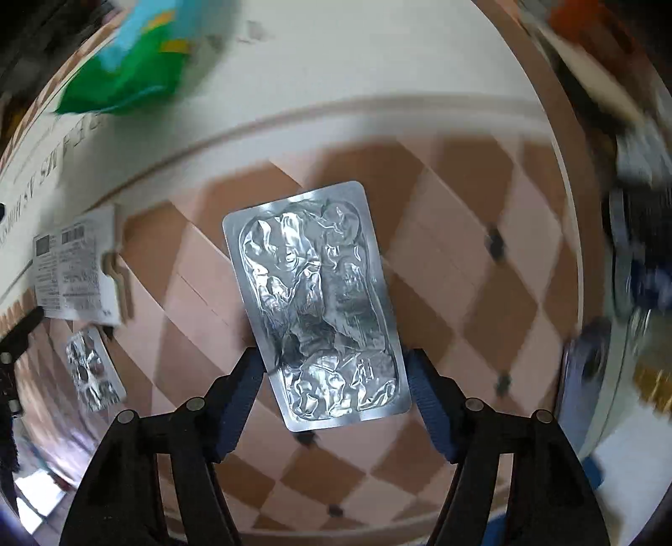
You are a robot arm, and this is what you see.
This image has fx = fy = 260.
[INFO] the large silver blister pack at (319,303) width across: 6.6 cm
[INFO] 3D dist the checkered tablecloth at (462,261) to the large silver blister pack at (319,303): 7.5 cm
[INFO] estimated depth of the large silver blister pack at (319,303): 11.7 cm
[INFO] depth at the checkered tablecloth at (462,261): 12.0 cm
